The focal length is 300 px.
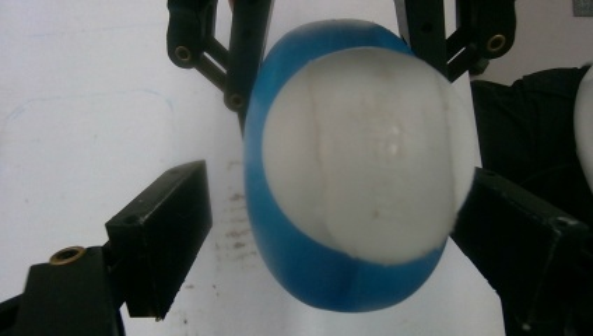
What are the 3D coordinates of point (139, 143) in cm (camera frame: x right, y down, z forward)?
(-15.9, -2.5, 30.4)

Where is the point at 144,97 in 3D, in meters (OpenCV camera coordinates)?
(-0.156, -0.073, 0.310)

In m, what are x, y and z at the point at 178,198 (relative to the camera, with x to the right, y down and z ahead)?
(-0.033, 0.008, 0.084)

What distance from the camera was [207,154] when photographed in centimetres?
30.1

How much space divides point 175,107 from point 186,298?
7.38 inches

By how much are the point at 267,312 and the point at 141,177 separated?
17.9cm

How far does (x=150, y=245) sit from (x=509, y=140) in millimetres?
467

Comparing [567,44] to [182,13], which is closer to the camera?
[182,13]

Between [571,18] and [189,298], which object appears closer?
[189,298]

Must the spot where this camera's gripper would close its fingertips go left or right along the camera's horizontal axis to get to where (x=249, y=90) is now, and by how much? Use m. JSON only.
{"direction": "left", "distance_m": 0.026}

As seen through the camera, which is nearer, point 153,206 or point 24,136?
point 153,206

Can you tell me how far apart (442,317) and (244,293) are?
0.603 feet

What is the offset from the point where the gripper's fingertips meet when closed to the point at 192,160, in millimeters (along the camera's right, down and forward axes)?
(-113, -15, 187)

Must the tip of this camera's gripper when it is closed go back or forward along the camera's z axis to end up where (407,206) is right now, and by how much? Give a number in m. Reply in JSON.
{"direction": "back", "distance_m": 0.057}

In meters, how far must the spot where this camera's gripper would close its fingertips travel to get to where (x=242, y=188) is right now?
0.194

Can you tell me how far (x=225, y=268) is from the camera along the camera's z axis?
0.286 meters

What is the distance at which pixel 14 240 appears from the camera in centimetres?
29.5

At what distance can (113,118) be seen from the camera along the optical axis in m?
0.308

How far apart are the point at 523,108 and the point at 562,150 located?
2.80 inches

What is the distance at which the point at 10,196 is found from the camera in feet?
0.987

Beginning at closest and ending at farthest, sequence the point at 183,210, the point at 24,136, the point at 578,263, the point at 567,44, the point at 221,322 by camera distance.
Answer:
the point at 578,263
the point at 183,210
the point at 221,322
the point at 24,136
the point at 567,44

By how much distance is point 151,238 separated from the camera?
0.234ft

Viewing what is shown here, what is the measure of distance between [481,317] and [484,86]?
32.4 cm

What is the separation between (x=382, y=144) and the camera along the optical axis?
53 millimetres

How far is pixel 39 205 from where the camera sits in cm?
29.9

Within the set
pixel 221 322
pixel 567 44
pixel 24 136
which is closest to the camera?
pixel 221 322

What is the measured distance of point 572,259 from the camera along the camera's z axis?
65 mm
